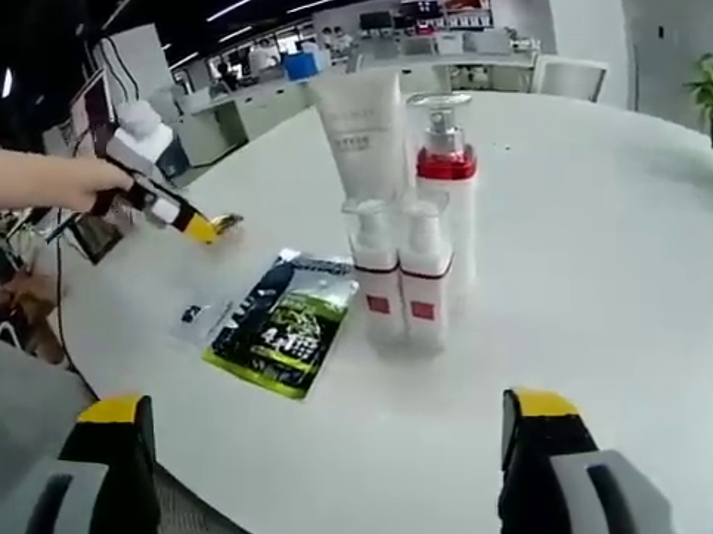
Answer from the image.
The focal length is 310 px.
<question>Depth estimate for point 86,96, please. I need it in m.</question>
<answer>Close to 0.459 m.</answer>
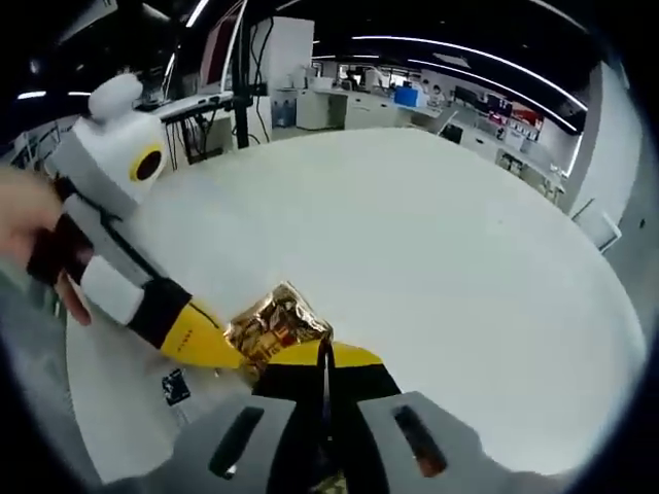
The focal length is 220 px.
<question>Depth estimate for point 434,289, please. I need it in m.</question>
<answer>Close to 0.177 m.</answer>
